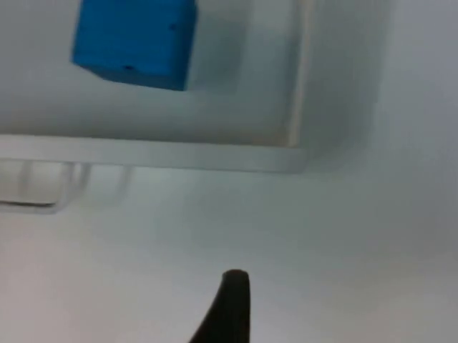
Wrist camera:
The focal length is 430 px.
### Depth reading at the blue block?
21.7 centimetres

